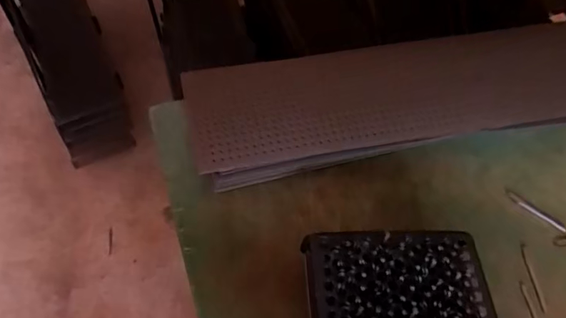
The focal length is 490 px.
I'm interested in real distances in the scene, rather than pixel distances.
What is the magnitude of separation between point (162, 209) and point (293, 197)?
69.1cm

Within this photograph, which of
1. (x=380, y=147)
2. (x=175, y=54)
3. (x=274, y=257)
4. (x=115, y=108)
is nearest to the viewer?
(x=274, y=257)

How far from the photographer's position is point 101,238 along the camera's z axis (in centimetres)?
107.2

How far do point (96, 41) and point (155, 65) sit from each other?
24.3 centimetres

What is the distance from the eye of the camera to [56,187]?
116.3cm

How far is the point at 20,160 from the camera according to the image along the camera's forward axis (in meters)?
1.198

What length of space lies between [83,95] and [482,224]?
0.862m

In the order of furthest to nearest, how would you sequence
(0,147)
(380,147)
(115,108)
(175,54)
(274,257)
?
(175,54)
(0,147)
(115,108)
(380,147)
(274,257)

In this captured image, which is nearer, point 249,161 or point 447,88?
point 249,161

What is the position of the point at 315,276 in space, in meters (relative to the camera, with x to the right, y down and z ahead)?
(0.027, 0.096, 0.397)

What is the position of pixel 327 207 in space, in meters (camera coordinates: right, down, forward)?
(0.047, 0.051, 0.514)

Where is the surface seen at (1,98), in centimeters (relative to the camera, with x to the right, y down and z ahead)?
(-71.1, -15.2, 123.6)

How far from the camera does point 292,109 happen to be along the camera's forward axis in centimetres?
53.2

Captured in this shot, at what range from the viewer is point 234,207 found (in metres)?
0.498

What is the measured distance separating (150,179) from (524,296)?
910 millimetres

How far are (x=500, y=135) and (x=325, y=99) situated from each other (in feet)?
0.745

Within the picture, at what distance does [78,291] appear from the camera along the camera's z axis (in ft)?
3.355

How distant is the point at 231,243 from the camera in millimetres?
471

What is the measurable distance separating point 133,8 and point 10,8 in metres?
0.417

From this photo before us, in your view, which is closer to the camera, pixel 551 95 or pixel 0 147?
pixel 551 95

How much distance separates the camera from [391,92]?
1.802 feet

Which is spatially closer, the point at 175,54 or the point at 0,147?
the point at 0,147

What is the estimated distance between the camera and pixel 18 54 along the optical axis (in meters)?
1.296
